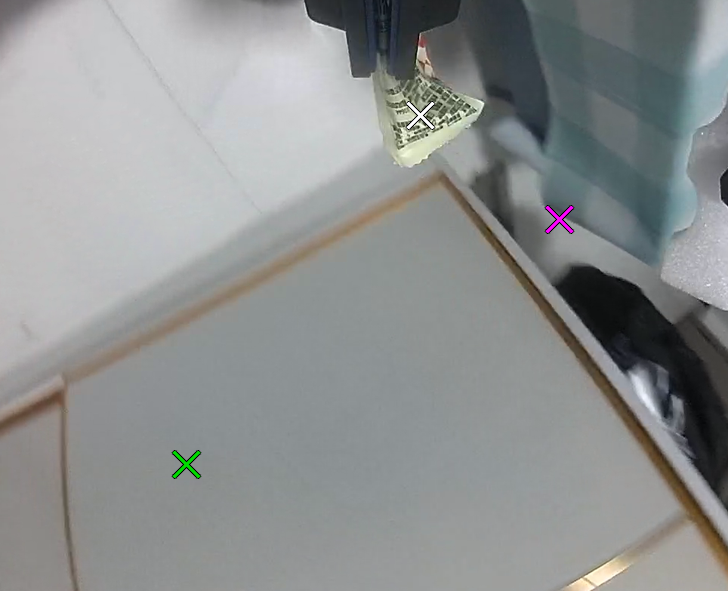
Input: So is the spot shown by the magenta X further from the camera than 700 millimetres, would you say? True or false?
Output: True.
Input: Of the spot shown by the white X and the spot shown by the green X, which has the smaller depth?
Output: Between the spot shown by the white X and the spot shown by the green X, the one more in the foreground is the spot shown by the white X.
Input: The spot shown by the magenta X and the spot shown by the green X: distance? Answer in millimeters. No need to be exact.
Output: The straight-line distance between the spot shown by the magenta X and the spot shown by the green X is 958 millimetres.
